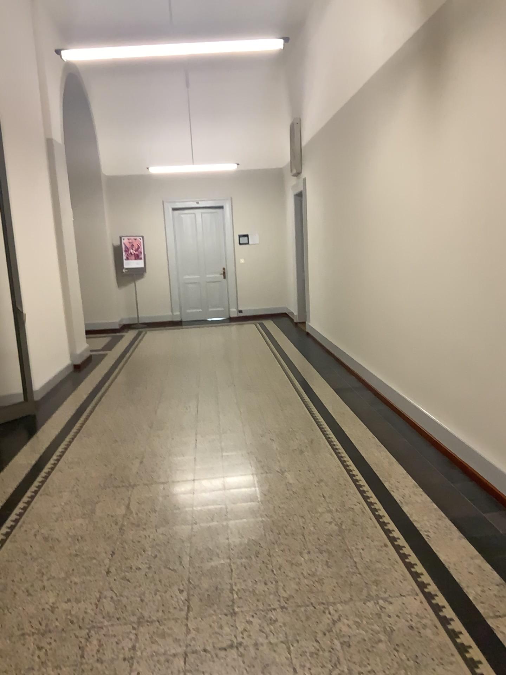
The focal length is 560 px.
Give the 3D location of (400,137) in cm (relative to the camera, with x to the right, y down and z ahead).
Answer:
(120, -155, 451)

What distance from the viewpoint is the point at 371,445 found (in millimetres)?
4160

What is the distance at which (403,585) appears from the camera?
250 cm

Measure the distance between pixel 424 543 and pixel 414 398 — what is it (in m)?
1.90

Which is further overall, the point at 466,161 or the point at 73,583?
the point at 466,161

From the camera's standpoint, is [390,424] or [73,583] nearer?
[73,583]

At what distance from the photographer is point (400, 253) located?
15.4 feet

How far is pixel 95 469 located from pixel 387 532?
2095mm

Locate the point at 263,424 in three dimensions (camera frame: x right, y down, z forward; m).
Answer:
(0.10, 0.80, 4.77)

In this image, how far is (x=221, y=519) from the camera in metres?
3.18

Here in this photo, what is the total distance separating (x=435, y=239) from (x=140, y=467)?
263cm

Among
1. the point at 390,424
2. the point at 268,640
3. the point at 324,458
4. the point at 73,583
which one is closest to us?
the point at 268,640

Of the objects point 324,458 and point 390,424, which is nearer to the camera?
point 324,458

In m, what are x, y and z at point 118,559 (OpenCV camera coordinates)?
(-0.67, 1.16, 2.83)

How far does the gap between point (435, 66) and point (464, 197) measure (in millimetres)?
1011

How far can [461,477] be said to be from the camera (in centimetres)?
352

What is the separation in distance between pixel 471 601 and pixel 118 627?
1.48 meters

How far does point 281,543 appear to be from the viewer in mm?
2904

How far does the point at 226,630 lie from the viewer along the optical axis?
7.48 ft

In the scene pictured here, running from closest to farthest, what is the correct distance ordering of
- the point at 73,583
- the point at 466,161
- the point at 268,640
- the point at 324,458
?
1. the point at 268,640
2. the point at 73,583
3. the point at 466,161
4. the point at 324,458

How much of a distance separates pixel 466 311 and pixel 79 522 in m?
2.69

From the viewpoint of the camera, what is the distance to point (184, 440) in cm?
447

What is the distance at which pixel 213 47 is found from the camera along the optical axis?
388 centimetres
